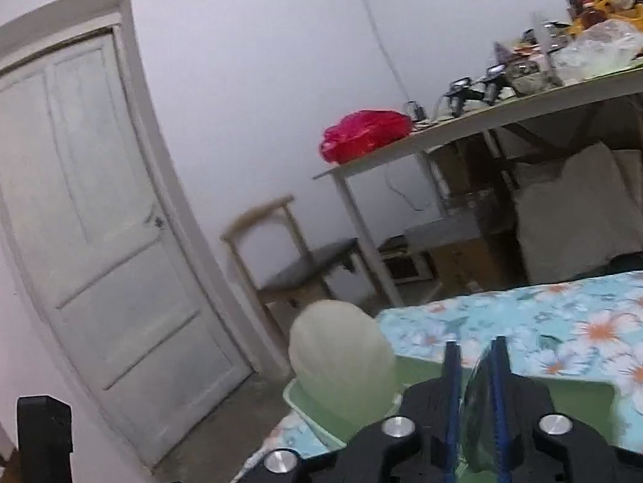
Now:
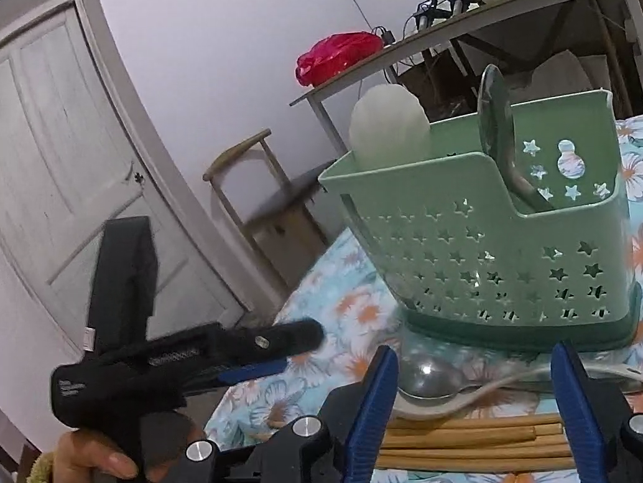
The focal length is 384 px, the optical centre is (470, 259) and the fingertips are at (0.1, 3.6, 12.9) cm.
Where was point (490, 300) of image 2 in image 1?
out of view
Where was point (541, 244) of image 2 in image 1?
out of view
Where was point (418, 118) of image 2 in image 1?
[382, 347]
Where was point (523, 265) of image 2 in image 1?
out of view
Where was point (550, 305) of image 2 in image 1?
out of view
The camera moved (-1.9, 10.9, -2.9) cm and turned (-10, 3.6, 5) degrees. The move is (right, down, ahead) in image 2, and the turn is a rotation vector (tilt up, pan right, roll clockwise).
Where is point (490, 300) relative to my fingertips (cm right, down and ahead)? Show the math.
In image 1: out of view, so can't triangulate
Depth: about 23.3 cm
Right of the camera = (x - centre x) * depth / focal length = (490 - 470) * 23.3 / 384 = 1.2 cm
Down from the camera = (y - centre y) * depth / focal length = (300 - 259) * 23.3 / 384 = 2.5 cm
From the fingertips = (right, down, depth) - fingertips = (1.2, 2.5, 23.3) - (0.1, 3.6, 12.9) = (1.1, -1.1, 10.4) cm
Between the fingers? no
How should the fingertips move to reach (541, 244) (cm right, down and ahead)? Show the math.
In image 1: out of view, so can't triangulate
Depth: about 18.8 cm
Right of the camera = (x - centre x) * depth / focal length = (541 - 470) * 18.8 / 384 = 3.5 cm
Down from the camera = (y - centre y) * depth / focal length = (244 - 259) * 18.8 / 384 = -0.7 cm
From the fingertips = (right, down, depth) - fingertips = (3.5, -0.7, 18.8) - (0.1, 3.6, 12.9) = (3.4, -4.3, 5.9) cm
Between the fingers? no
